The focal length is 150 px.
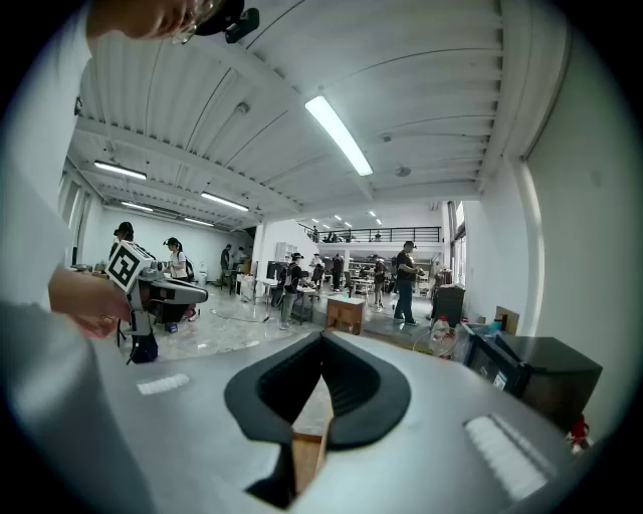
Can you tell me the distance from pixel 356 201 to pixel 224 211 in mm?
4112

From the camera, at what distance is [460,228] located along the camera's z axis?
12.028 feet

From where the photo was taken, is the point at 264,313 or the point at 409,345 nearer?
the point at 409,345

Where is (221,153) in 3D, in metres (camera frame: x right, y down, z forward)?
(-1.522, -1.527, 1.770)

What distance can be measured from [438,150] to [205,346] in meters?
4.005

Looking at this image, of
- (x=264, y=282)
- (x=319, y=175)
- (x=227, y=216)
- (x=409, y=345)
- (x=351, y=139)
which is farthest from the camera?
(x=227, y=216)

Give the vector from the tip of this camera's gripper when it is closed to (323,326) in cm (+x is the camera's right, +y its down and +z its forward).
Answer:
(0.4, 151.8, 301.2)

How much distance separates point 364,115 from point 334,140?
43.3 cm

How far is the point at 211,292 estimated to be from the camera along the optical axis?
433.2cm

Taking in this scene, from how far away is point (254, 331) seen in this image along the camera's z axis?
7.916 ft

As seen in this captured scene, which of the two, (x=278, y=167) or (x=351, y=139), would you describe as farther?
(x=278, y=167)

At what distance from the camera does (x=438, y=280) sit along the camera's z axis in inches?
121.62

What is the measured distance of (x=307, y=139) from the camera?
5.261 feet

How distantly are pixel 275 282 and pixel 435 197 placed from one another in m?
4.073

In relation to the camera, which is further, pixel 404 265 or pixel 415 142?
pixel 404 265

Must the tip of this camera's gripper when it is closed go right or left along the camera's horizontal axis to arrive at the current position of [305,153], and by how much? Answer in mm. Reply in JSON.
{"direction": "left", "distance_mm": 231}

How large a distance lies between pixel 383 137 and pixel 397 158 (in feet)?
1.448

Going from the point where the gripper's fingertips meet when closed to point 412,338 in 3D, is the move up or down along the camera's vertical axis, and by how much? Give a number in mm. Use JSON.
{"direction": "down", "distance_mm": 1355}

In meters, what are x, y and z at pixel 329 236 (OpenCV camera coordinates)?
(0.226, -0.701, 5.750)

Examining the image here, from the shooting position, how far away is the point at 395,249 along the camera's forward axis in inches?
208.53

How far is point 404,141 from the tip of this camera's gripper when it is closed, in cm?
214.5

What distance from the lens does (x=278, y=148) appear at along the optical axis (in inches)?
69.64

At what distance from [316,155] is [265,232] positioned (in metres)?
3.222

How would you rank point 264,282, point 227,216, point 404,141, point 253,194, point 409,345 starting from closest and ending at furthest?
point 404,141 < point 409,345 < point 253,194 < point 264,282 < point 227,216

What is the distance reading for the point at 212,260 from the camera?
5017 millimetres

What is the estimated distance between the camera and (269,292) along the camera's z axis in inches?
162.20

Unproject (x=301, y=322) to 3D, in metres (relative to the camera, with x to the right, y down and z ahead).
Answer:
(-0.477, 1.533, 3.227)
